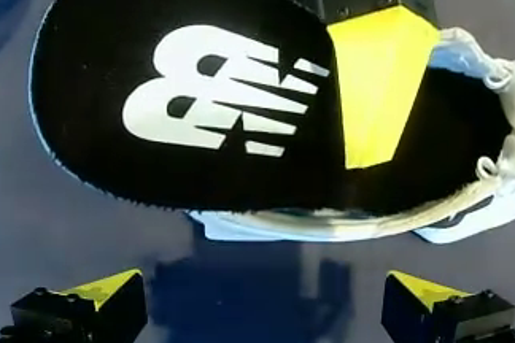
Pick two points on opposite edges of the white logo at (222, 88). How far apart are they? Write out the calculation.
Physical span ≈ 2.5 cm
Endpoints: (203, 147), (241, 36)
Span in pixels = √((241 − 203)² + (147 − 36)²) = 117 px
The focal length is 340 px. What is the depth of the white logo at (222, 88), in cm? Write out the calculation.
Distance from the camera = focal length × physical span / span in pixels = 340 × 2.5 / 117 = 7.3 cm
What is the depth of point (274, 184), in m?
0.077
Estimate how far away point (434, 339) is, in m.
0.067
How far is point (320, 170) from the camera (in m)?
0.084
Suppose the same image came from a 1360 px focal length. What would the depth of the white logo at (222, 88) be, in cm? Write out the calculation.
Distance from the camera = focal length × physical span / span in pixels = 1360 × 2.5 / 117 = 29.1 cm
